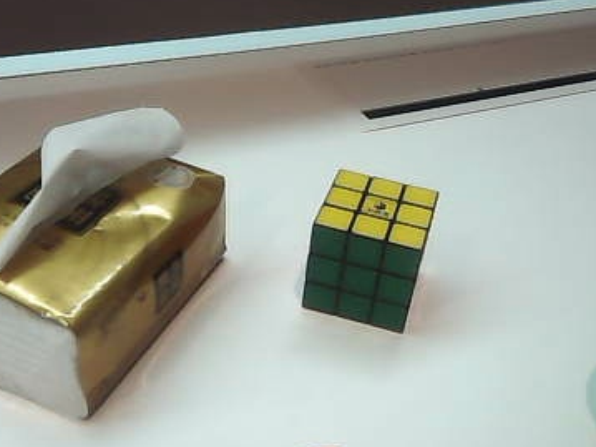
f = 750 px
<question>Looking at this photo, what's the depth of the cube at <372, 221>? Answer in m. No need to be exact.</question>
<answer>0.38 meters</answer>
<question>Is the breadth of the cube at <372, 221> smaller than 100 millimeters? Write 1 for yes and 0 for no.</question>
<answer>1</answer>
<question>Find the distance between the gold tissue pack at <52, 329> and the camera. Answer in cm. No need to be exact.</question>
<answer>31 centimeters</answer>
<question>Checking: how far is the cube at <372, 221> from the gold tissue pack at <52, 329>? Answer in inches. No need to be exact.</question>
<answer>6 inches</answer>
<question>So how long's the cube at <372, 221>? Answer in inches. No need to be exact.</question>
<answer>3 inches</answer>
